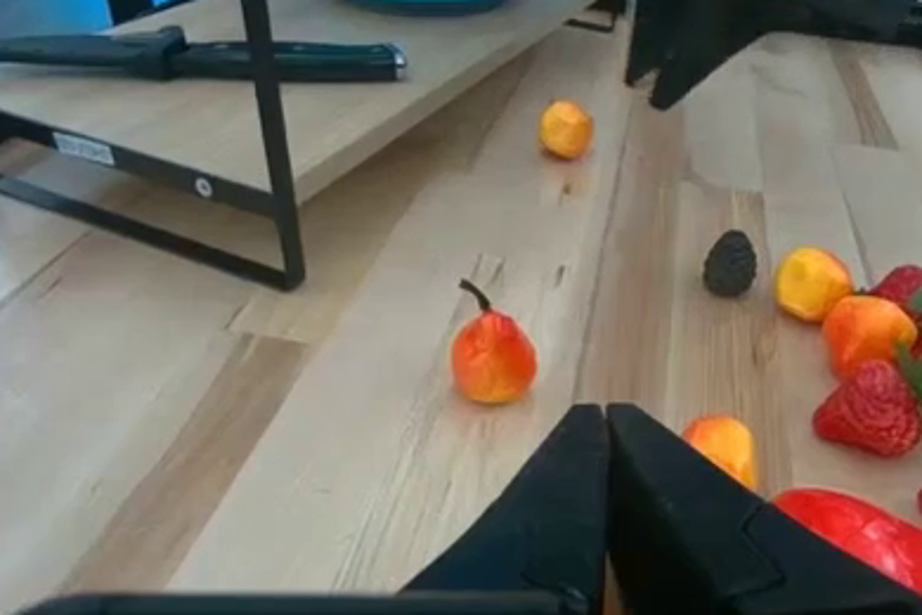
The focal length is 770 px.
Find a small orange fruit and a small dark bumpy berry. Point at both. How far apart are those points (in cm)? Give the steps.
Small orange fruit: at (814, 282), depth ~ 31.3 cm
Small dark bumpy berry: at (731, 259), depth ~ 33.0 cm
Gap in the image plane ~ 3.2 cm
Depth gap = 33.0 - 31.3 = 1.7 cm
Distance = sqrt(gap in the image plane**2 + depth gap**2) = sqrt(3.2**2 + 1.7**2) = 3.6 cm
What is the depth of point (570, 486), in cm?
7.7
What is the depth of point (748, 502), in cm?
7.4
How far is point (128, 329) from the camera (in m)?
0.293
